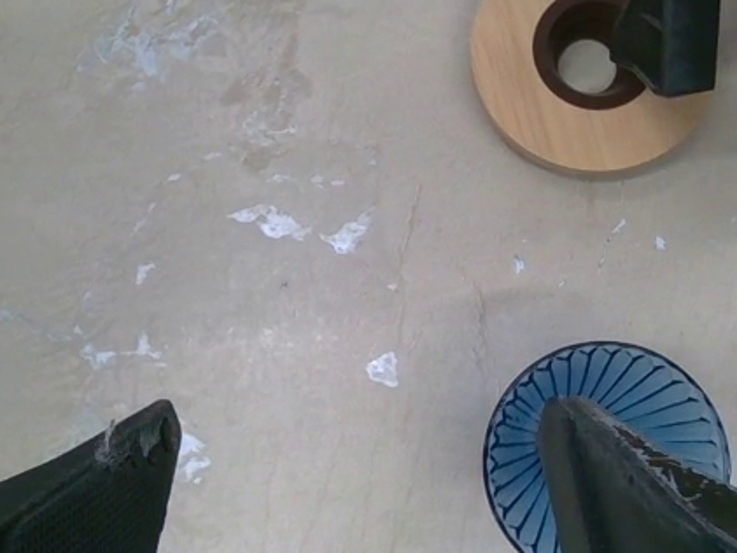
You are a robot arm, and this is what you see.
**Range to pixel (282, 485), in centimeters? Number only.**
37.6

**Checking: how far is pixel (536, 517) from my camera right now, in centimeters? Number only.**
30.1

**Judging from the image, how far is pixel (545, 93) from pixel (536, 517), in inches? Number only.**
7.6

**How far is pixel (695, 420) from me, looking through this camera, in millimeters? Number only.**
288

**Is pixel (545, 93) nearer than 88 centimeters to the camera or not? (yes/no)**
Yes.

